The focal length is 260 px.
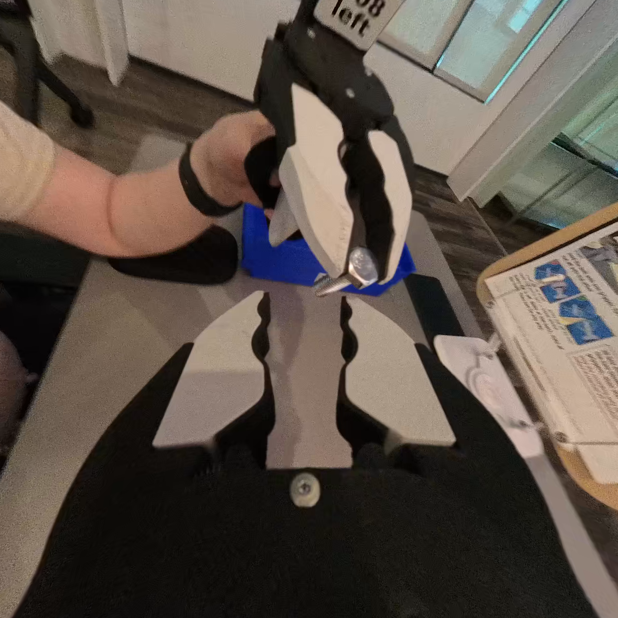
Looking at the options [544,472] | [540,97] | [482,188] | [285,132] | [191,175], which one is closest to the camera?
[285,132]

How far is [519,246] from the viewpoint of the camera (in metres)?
2.974

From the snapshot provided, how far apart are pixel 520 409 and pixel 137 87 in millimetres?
2847

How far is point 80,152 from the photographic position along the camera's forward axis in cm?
139.8

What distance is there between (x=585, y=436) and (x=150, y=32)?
310.9 cm

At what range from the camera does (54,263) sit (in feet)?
1.466

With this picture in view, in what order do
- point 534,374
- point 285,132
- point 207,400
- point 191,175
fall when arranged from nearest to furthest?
point 207,400, point 285,132, point 191,175, point 534,374

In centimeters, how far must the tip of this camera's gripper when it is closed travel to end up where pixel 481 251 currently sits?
299.7

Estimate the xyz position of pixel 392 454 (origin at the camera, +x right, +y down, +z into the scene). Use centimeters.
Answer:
(2.1, 3.7, 6.5)

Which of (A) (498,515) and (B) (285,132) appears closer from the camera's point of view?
(A) (498,515)

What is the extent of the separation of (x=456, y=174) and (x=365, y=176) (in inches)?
149.40

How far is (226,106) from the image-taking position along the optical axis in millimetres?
2223

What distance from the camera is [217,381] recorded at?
78mm

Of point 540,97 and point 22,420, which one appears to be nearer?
point 22,420

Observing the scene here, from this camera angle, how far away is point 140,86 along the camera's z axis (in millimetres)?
1921

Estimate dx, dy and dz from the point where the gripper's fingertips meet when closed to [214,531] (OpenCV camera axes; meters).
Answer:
(-0.015, 0.045, -0.101)

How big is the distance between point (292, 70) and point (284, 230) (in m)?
0.076

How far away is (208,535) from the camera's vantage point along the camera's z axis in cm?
4.4

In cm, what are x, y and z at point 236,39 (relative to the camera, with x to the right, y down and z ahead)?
(-56.2, -207.9, 199.8)

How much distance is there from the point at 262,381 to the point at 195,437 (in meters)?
0.023

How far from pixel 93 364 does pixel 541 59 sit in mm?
3873

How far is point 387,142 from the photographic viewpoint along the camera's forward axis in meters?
0.144

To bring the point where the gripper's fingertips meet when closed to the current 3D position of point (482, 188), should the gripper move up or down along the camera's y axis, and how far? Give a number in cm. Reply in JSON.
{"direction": "up", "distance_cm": 144.2}

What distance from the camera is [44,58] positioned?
1669 mm

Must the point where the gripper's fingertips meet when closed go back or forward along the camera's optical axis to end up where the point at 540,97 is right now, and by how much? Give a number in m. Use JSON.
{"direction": "forward", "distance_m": 2.209}

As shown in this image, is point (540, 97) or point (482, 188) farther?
point (482, 188)

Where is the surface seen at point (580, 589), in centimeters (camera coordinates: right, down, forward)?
(4.4, 4.5, 4.2)
